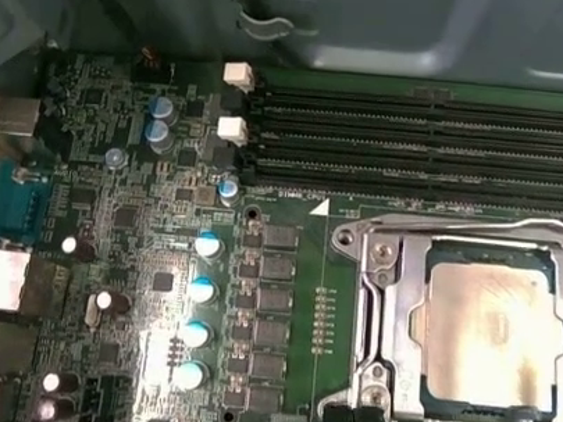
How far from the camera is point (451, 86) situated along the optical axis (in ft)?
0.651

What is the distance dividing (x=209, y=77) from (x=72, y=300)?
0.299 ft

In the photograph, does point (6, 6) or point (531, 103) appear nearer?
point (6, 6)

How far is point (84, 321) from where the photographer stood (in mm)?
182

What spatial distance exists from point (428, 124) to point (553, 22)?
50 mm

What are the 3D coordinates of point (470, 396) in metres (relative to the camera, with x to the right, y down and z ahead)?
(0.057, 0.056, 0.163)

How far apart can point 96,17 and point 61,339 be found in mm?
105

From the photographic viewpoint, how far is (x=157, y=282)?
18.4 cm

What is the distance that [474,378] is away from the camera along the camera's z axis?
16.4 centimetres

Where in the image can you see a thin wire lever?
(474, 226)

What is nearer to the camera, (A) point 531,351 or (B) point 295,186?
(A) point 531,351

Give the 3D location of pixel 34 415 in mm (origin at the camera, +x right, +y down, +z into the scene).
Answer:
(-76, 63, 173)

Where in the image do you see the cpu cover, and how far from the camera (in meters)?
(381, 324), 0.173 meters

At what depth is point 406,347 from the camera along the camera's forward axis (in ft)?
0.555

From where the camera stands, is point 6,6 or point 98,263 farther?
point 98,263

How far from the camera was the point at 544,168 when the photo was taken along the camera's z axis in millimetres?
187

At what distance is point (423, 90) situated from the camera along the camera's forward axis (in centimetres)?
19.8

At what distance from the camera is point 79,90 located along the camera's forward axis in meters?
0.205

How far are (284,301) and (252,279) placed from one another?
15 mm
